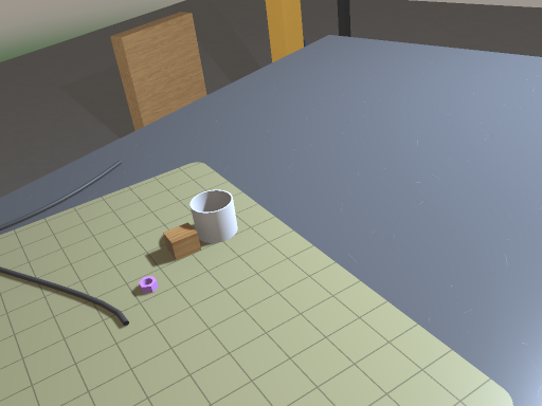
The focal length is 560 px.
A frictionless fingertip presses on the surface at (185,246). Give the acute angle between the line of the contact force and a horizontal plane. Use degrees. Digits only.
0
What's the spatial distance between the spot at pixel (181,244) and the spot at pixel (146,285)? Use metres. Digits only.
0.05
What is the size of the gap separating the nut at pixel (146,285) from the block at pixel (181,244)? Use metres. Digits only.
0.03
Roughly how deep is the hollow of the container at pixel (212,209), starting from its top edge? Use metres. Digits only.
0.03
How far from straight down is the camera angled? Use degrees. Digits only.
58
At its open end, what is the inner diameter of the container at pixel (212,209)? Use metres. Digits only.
0.04
